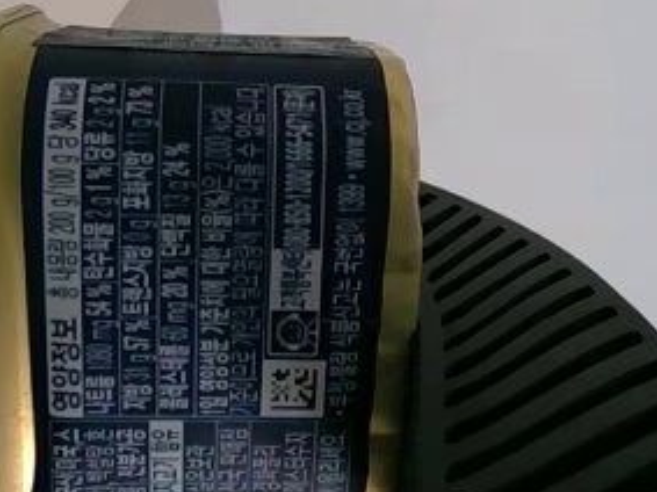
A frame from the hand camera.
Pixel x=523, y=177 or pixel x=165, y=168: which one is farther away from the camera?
Pixel x=523, y=177, by depth.
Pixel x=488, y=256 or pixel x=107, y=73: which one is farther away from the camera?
Pixel x=488, y=256, by depth.
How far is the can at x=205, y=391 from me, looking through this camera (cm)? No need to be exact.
Maybe 10 centimetres.
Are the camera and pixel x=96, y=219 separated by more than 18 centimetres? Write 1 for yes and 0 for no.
0
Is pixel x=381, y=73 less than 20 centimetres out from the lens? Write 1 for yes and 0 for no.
1
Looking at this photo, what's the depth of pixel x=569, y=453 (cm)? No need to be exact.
9 centimetres or so.
